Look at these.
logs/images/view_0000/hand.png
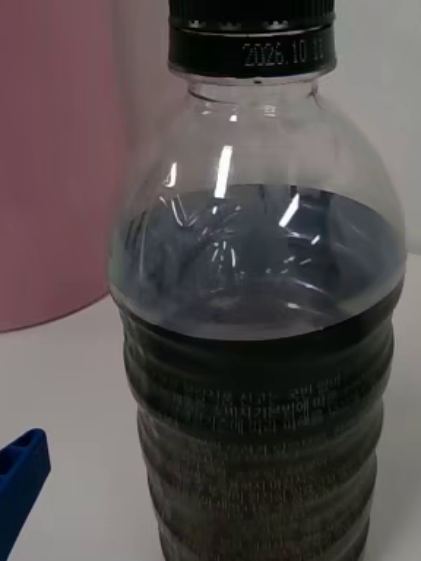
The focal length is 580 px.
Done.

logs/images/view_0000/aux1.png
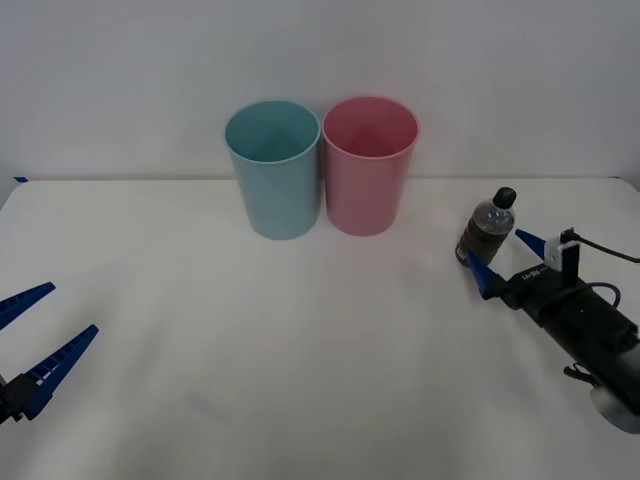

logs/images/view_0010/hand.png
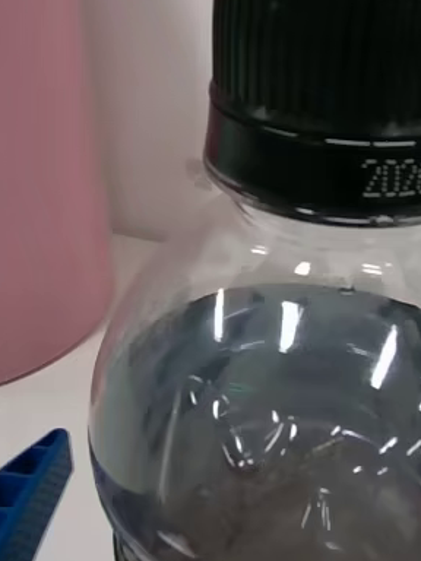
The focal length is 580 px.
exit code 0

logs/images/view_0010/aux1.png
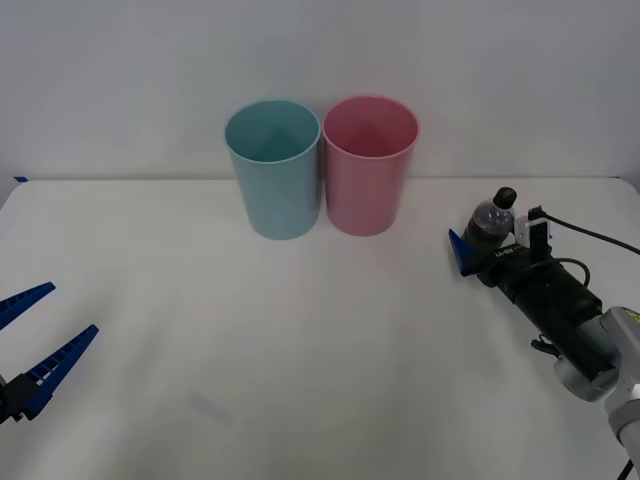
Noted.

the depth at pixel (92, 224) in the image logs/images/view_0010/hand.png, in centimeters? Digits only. 28
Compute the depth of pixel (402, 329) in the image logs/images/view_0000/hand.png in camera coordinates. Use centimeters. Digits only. 29
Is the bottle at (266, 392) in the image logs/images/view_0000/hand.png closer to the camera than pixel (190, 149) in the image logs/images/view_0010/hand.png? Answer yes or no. yes
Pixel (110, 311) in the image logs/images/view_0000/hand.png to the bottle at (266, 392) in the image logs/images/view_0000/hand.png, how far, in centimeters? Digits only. 21
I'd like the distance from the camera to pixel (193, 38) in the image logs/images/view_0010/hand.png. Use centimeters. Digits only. 29
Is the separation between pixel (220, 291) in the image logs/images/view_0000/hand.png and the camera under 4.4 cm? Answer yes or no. no
